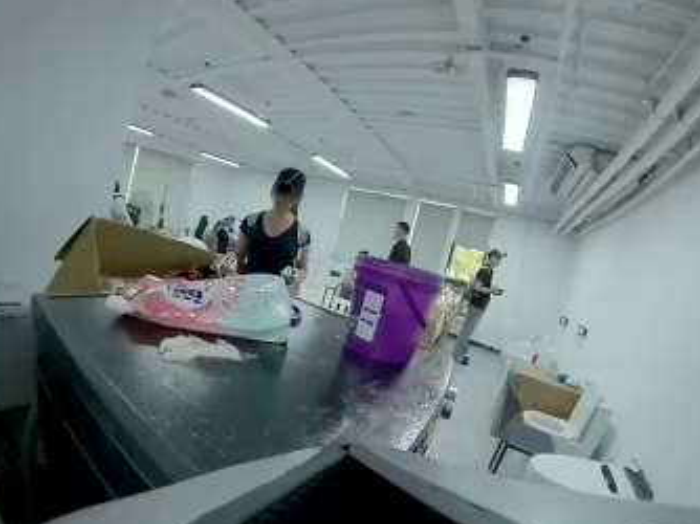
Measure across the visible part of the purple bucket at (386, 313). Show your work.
True span: about 13.2 cm
Opposite edges: (353, 304), (427, 324)
Span in the image = sqrt((427 - 353)^2 + (324 - 304)^2) = 77 px
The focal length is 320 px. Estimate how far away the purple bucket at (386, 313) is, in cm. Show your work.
Depth = focal length * true span / span in the image = 320 * 13.2 / 77 = 54.9 cm
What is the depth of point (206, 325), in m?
0.427
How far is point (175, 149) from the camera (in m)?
3.937
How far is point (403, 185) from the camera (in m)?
4.204
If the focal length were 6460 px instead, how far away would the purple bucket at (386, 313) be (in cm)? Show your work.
Depth = focal length * true span / span in the image = 6460 * 13.2 / 77 = 1107.4 cm
